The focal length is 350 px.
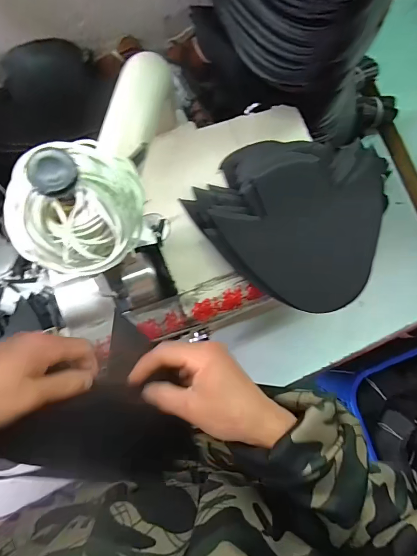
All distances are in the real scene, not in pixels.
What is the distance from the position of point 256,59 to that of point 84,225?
0.297 metres

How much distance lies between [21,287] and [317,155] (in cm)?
43.2

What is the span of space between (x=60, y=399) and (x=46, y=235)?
0.154m

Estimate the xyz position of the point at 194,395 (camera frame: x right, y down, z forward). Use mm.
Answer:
(-12, 97, 290)

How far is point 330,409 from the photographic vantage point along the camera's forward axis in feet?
0.941

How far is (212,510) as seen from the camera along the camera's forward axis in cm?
28.0

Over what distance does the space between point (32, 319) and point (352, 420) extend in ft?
1.225

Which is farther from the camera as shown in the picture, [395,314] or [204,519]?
[395,314]

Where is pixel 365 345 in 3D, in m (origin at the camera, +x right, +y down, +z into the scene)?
(0.252, 0.108, 0.565)

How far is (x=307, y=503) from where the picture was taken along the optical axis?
0.939 ft

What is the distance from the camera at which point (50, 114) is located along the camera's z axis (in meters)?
0.461

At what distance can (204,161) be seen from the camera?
1.326 feet

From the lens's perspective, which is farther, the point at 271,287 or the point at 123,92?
the point at 271,287

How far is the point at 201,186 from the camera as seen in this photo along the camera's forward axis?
40.2 cm

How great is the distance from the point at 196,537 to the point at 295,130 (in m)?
0.424

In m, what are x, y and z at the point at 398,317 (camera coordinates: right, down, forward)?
(0.308, 0.063, 0.570)

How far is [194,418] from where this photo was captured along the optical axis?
0.935 feet

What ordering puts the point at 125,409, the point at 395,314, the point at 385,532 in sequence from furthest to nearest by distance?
the point at 395,314 → the point at 125,409 → the point at 385,532

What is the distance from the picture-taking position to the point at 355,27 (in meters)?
0.341

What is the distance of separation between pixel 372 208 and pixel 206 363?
260mm

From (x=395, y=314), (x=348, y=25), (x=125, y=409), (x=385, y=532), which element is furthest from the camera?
(x=395, y=314)

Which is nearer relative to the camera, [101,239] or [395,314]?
[101,239]

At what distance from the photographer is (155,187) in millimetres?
396
